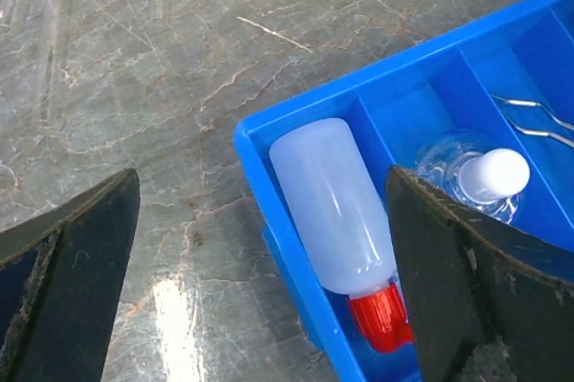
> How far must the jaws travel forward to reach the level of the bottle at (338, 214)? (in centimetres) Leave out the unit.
6.6
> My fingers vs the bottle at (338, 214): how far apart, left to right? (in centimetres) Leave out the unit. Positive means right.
+4.6
